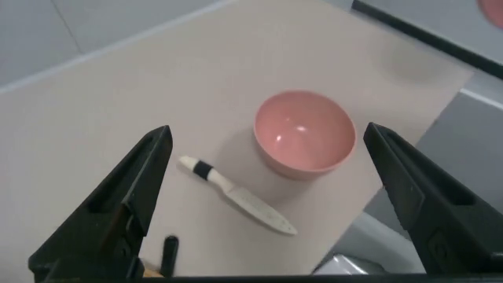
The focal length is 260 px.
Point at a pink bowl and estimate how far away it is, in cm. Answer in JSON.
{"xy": [305, 131], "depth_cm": 44.4}
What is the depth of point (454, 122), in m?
0.625
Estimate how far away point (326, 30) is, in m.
0.699
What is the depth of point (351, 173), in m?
0.415
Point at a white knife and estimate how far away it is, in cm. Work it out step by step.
Pixel: (239, 199)
Endpoints: (183, 156), (293, 234)
Size in pixels = sqrt((293 - 183)**2 + (234 - 156)**2) = 135 px
Real size ~ 20.2 cm
Distance from the camera = focal length * real size / size in pixels = 260 * 20.2 / 135 = 38.9 cm
